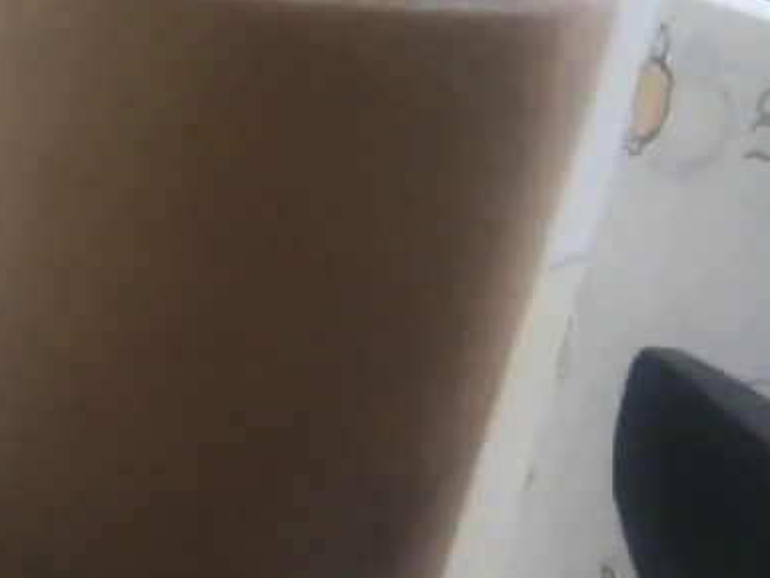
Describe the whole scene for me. A large, blurry brown area fills most of the photo, with a bright white strip along its slanted right side. To the right is a pale surface with small outlined drawings. A dark shape, probably part of the gripper, reaches in from the lower right.
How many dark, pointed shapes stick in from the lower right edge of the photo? There is one dark shape sticking in there.
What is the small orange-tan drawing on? It is on the pale, whitish surface at the right of the photo.
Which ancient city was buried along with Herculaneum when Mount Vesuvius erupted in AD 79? Pompeii was buried in that eruption.
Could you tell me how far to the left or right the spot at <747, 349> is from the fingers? 3.2 in to the right.
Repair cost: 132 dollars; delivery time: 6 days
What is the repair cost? The repair cost is 132 dollars.
